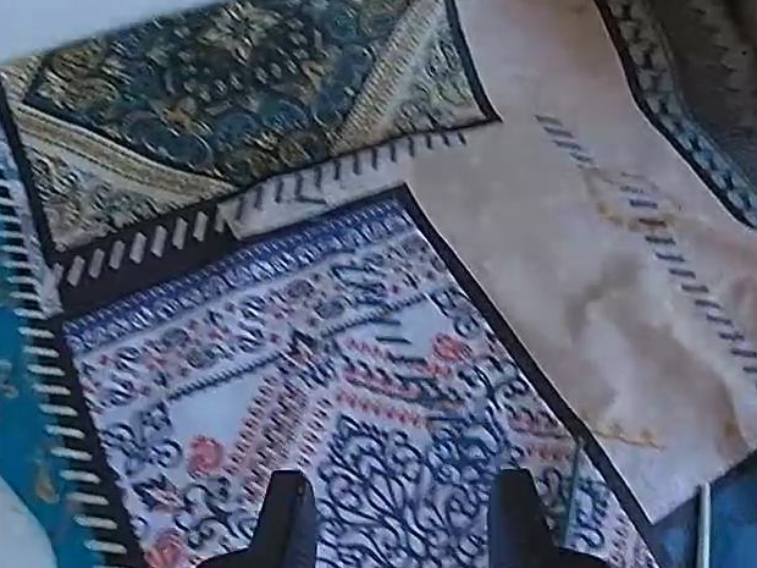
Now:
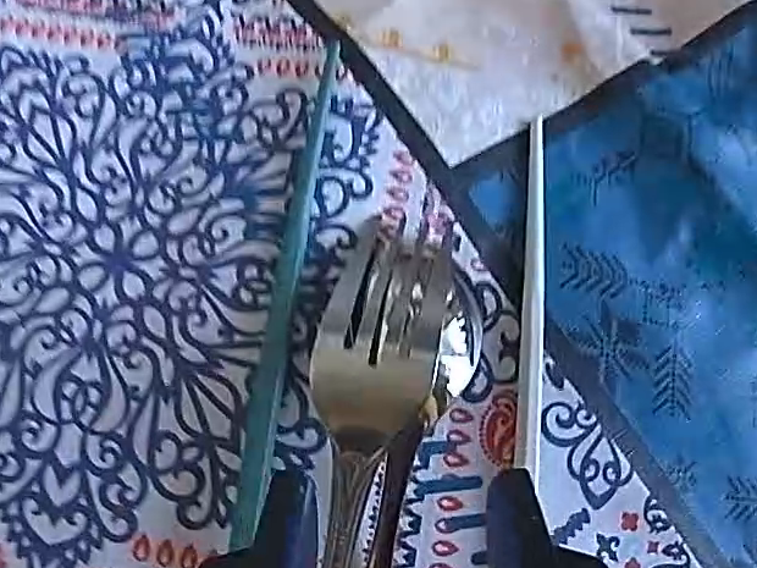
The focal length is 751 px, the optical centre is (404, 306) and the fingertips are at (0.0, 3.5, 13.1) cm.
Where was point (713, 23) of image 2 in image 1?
out of view
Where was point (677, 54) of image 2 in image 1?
out of view
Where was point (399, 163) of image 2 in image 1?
[620, 523]
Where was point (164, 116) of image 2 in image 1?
[466, 484]
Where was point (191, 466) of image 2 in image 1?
out of view
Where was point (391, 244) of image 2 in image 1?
out of view
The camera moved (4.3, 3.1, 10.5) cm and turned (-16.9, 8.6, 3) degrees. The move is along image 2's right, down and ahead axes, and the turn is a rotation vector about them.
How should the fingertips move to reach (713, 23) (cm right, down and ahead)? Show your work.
Same point in image 1: out of view, so can't triangulate
Estimated depth ≈ 22.7 cm
Right of the camera ≈ 10.5 cm
Down from the camera ≈ -9.6 cm
From the fingertips = (right, down, depth) - fingertips = (10.5, -9.6, 22.7) - (0.0, 3.5, 13.1) = (10.5, -13.1, 9.6) cm
Between the fingers? no
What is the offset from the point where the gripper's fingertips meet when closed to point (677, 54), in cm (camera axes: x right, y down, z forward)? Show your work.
Same point in image 1: out of view, so can't triangulate
Estimated depth ≈ 22.7 cm
Right of the camera ≈ 9.0 cm
Down from the camera ≈ -8.3 cm
From the fingertips = (right, down, depth) - fingertips = (9.0, -8.3, 22.7) - (0.0, 3.5, 13.1) = (9.0, -11.8, 9.6) cm
Between the fingers? no
